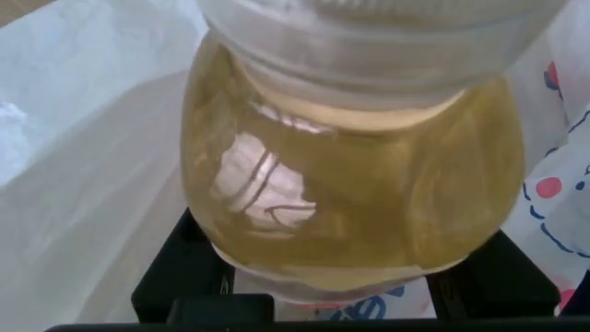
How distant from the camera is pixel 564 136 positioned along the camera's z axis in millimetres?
156

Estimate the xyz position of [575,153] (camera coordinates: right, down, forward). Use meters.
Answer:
(0.138, -0.005, 0.147)

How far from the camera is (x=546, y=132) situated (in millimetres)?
167

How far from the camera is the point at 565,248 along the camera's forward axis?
13.6 cm

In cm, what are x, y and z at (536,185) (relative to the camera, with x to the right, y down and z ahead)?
(12.3, 1.1, 15.1)

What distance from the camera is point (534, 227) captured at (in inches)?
5.66

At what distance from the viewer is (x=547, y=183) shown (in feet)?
0.49

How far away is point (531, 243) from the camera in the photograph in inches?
5.51

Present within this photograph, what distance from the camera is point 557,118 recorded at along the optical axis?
16.6cm

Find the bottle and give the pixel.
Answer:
(350, 184)

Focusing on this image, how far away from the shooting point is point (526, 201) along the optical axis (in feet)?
0.49
